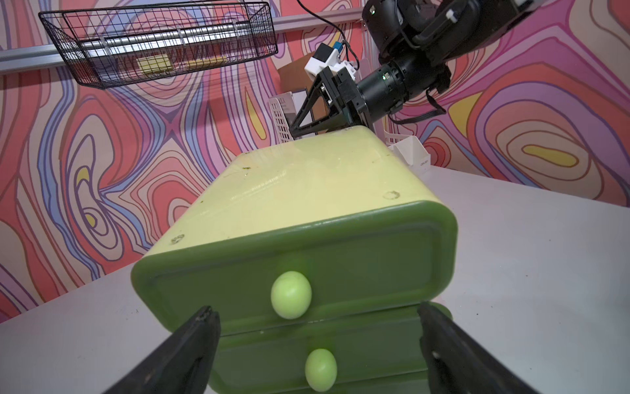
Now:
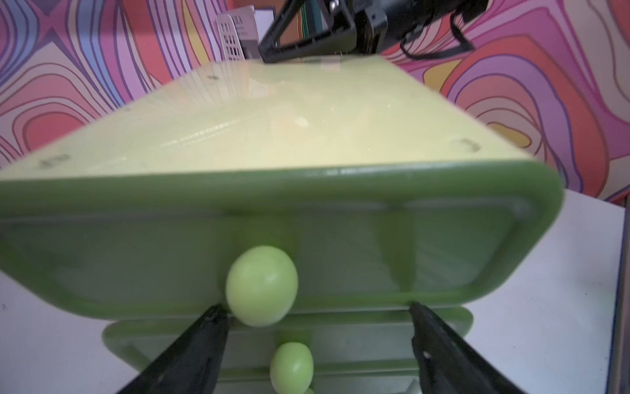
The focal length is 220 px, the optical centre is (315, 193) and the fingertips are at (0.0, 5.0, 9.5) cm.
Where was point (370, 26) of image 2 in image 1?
[356, 109]
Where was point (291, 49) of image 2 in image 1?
[308, 128]
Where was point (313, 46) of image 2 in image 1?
[320, 125]
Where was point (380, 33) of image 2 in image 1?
[364, 113]
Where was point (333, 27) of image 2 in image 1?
[330, 114]
